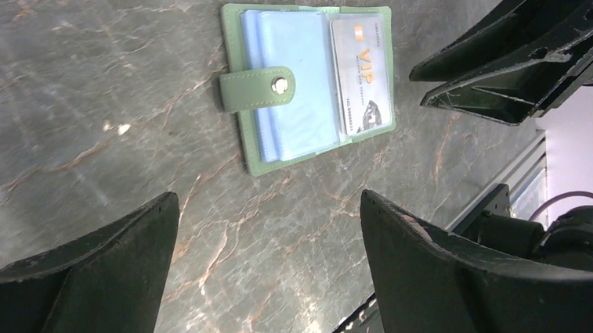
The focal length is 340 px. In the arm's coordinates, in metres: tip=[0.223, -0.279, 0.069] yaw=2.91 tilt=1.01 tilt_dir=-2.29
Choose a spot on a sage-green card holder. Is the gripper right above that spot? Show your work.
Sage-green card holder: pixel (261, 87)
Going straight down, the gripper lands at: (205, 186)
Gap right in the image: about 0.022 m
Gap up in the image: about 0.055 m
Image right, in the arm's axes = (cos(yaw), sin(yaw)) = (cos(2.91), sin(2.91)) = (-0.973, 0.230)
Image up, in the arm's axes = (-sin(yaw), cos(yaw)) = (-0.230, -0.973)
Move = gap right * image right + gap up * image up = 0.022 * (-0.973, 0.230) + 0.055 * (-0.230, -0.973) = (-0.034, -0.048) m
Target = tip + move = (0.223, -0.279) + (-0.034, -0.048) = (0.189, -0.327) m
Length of the move = sqrt((-0.034)^2 + (-0.048)^2) = 0.059 m
Lined up (within 0.02 m)? 0.059 >= 0.02, so no
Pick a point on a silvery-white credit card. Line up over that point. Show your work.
Silvery-white credit card: pixel (358, 38)
Going straight down, the gripper lands at: (205, 186)
Gap right in the image: about 0.121 m
Gap up in the image: about 0.104 m
Image right, in the arm's axes = (cos(yaw), sin(yaw)) = (cos(2.91), sin(2.91)) = (-0.973, 0.230)
Image up, in the arm's axes = (-sin(yaw), cos(yaw)) = (-0.230, -0.973)
Move = gap right * image right + gap up * image up = 0.121 * (-0.973, 0.230) + 0.104 * (-0.230, -0.973) = (-0.142, -0.073) m
Target = tip + move = (0.223, -0.279) + (-0.142, -0.073) = (0.081, -0.352) m
Length of the move = sqrt((-0.142)^2 + (-0.073)^2) = 0.160 m
Already lined up (within 0.02 m)? 0.160 >= 0.02, so no
